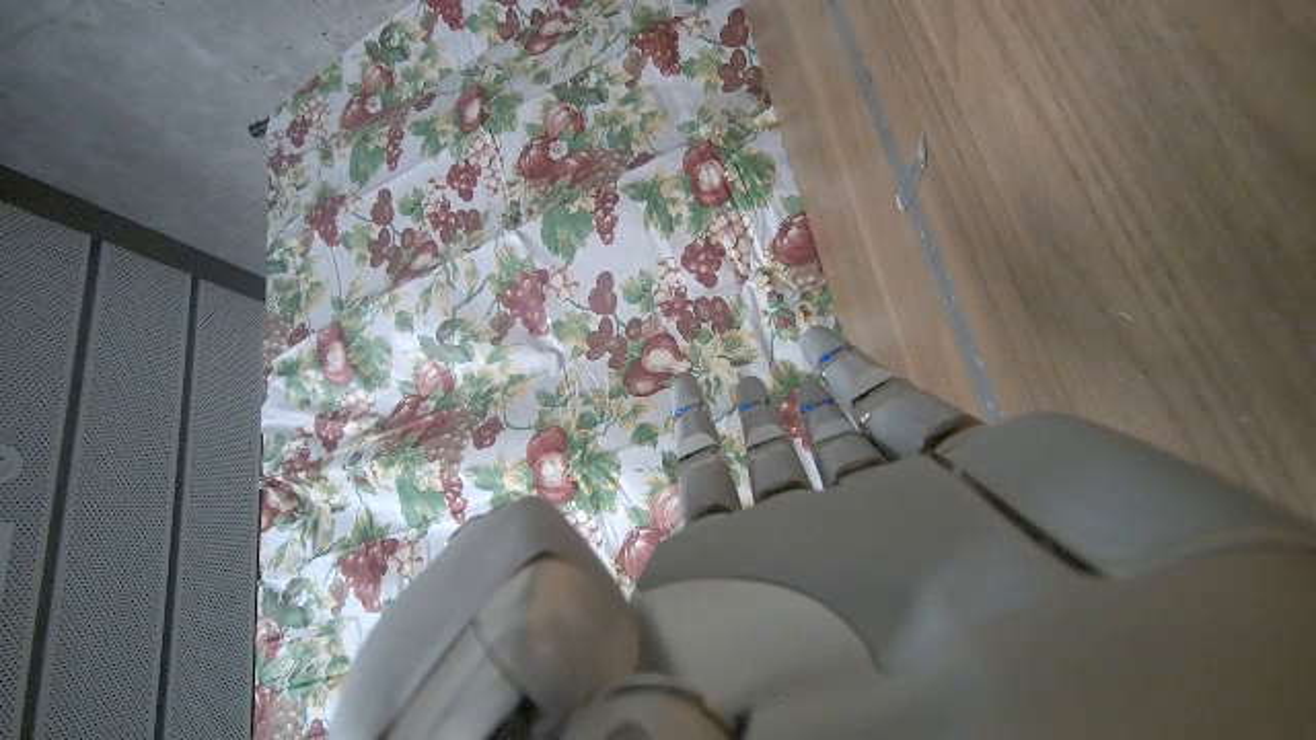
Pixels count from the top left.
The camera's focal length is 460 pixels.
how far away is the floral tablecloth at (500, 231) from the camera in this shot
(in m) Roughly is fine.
0.67 m

